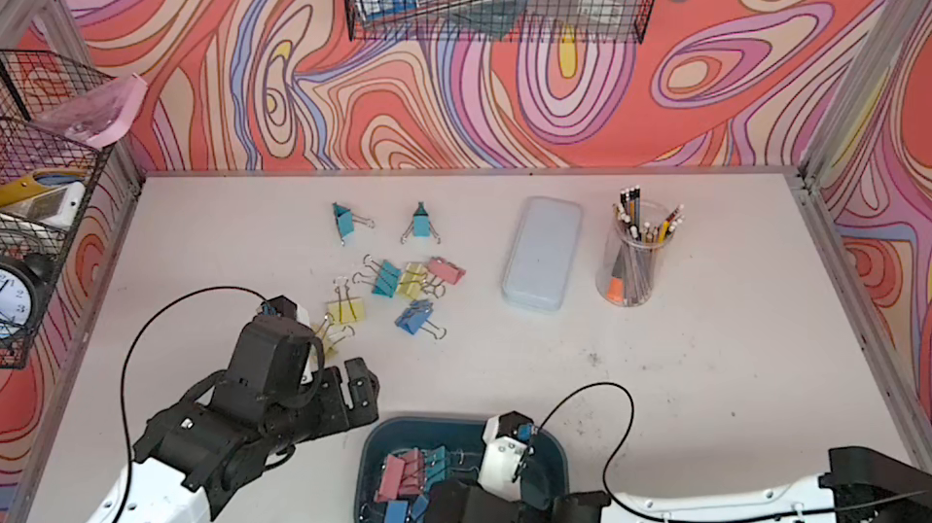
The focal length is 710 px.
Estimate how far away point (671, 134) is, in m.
1.211
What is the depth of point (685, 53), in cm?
109.7
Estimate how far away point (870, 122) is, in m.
1.114
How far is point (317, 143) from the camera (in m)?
1.213
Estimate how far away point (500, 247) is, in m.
1.113
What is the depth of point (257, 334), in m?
0.594
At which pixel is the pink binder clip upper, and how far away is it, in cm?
(449, 274), 107.9 cm
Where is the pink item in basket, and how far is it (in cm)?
(98, 116), 78.6 cm
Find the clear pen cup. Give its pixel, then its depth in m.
(638, 233), 0.932 m
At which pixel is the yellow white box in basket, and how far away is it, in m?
(55, 199), 0.753 m
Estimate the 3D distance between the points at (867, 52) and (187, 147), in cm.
109.4
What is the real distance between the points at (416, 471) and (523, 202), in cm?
49.1
